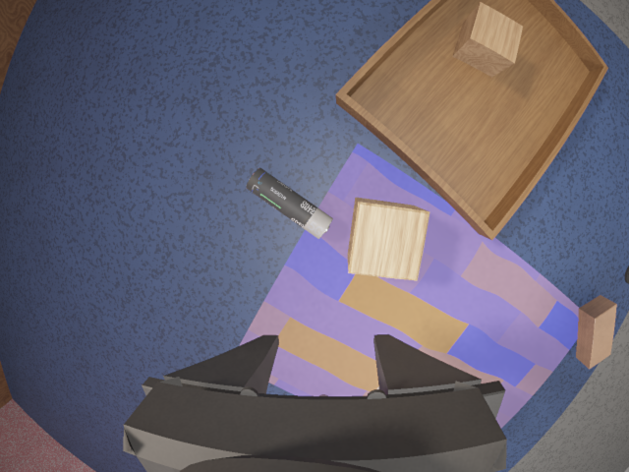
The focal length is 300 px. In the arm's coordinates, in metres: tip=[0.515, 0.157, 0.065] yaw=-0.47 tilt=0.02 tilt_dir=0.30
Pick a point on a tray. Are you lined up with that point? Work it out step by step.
Tray: at (476, 107)
Going straight down, the gripper lands at: (332, 266)
Error right in the image ≈ 0.115 m
Error up in the image ≈ 0.124 m
Image right, in the arm's axes = (cos(yaw), sin(yaw)) = (cos(-0.47), sin(-0.47)) = (0.892, -0.453)
Image up, in the arm's axes = (-sin(yaw), cos(yaw)) = (0.453, 0.892)
Move = error right × image right + error up × image up = 0.115 × (0.892, -0.453) + 0.124 × (0.453, 0.892) = (0.159, 0.059) m
Goal = tip + move = (0.515, 0.157) + (0.159, 0.059) = (0.674, 0.216) m
Distance to move = √(0.159² + 0.059²) = 0.170 m
Lined up (within 0.02 m)? 0.170 ≥ 0.02, so no
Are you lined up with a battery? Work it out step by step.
Battery: at (289, 203)
Going straight down, the gripper lands at: (332, 266)
Error right in the image ≈ -0.028 m
Error up in the image ≈ 0.052 m
Image right, in the arm's axes = (cos(yaw), sin(yaw)) = (cos(-0.47), sin(-0.47)) = (0.892, -0.453)
Image up, in the arm's axes = (-sin(yaw), cos(yaw)) = (0.453, 0.892)
Move = error right × image right + error up × image up = -0.028 × (0.892, -0.453) + 0.052 × (0.453, 0.892) = (-0.001, 0.059) m
Goal = tip + move = (0.515, 0.157) + (-0.001, 0.059) = (0.514, 0.216) m
Distance to move = √((-0.001)² + 0.059²) = 0.059 m
Lined up (within 0.02 m)? 0.059 ≥ 0.02, so no
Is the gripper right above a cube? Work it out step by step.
Cube: at (386, 239)
Going straight down, the gripper lands at: (332, 266)
Error right in the image ≈ 0.035 m
Error up in the image ≈ 0.030 m
Image right, in the arm's axes = (cos(yaw), sin(yaw)) = (cos(-0.47), sin(-0.47)) = (0.892, -0.453)
Image up, in the arm's axes = (-sin(yaw), cos(yaw)) = (0.453, 0.892)
Move = error right × image right + error up × image up = 0.035 × (0.892, -0.453) + 0.030 × (0.453, 0.892) = (0.045, 0.011) m
Goal = tip + move = (0.515, 0.157) + (0.045, 0.011) = (0.560, 0.168) m
Distance to move = √(0.045² + 0.011²) = 0.046 m
Lined up (within 0.02 m)? 0.046 ≥ 0.02, so no
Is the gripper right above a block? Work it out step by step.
Block: at (487, 40)
Going straight down, the gripper lands at: (332, 266)
Error right in the image ≈ 0.112 m
Error up in the image ≈ 0.166 m
Image right, in the arm's axes = (cos(yaw), sin(yaw)) = (cos(-0.47), sin(-0.47)) = (0.892, -0.453)
Image up, in the arm's axes = (-sin(yaw), cos(yaw)) = (0.453, 0.892)
Move = error right × image right + error up × image up = 0.112 × (0.892, -0.453) + 0.166 × (0.453, 0.892) = (0.175, 0.097) m
Goal = tip + move = (0.515, 0.157) + (0.175, 0.097) = (0.690, 0.254) m
Distance to move = √(0.175² + 0.097²) = 0.200 m
Lined up (within 0.02 m)? 0.200 ≥ 0.02, so no
